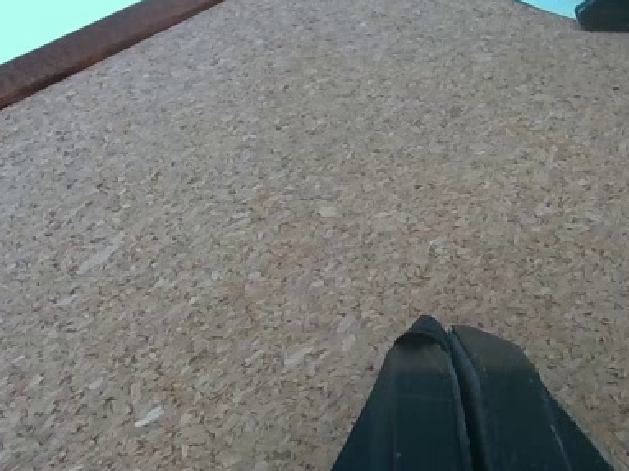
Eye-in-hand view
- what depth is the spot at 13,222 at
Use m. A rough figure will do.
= 0.15
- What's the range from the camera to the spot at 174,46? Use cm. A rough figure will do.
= 19
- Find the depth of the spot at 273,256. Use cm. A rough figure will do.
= 13
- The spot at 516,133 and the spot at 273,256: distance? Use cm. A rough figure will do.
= 6
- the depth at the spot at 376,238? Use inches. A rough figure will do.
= 5
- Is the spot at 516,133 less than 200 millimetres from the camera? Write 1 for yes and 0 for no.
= 1
